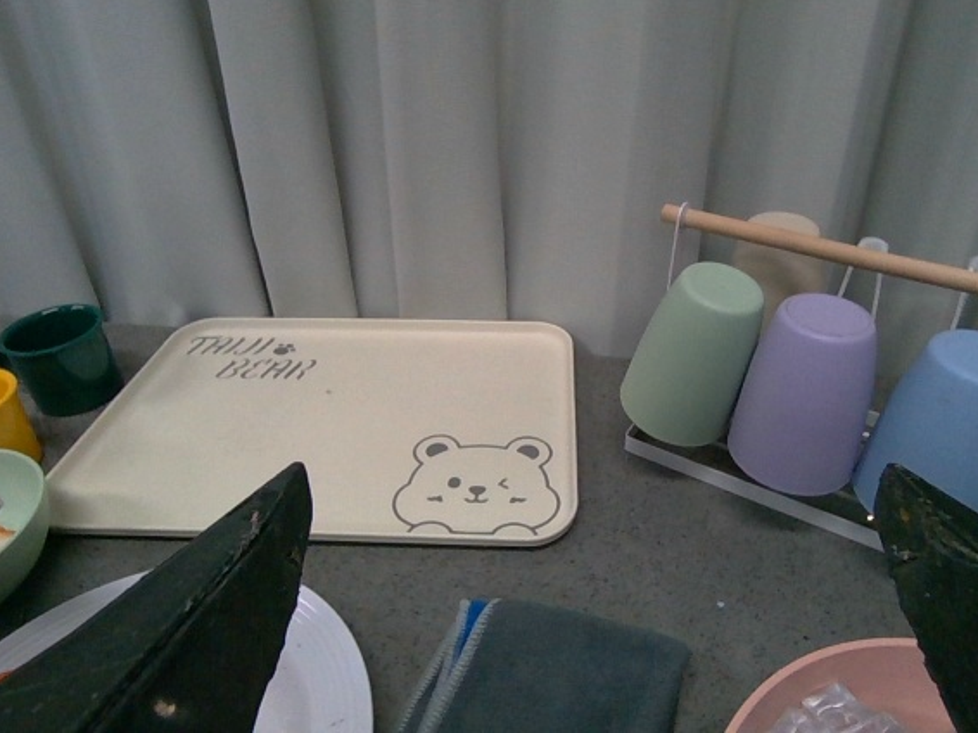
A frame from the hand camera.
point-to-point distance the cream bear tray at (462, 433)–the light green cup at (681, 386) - 0.19 meters
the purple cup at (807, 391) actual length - 0.12 meters
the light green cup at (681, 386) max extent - 0.12 meters
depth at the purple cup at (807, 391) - 0.38 meters
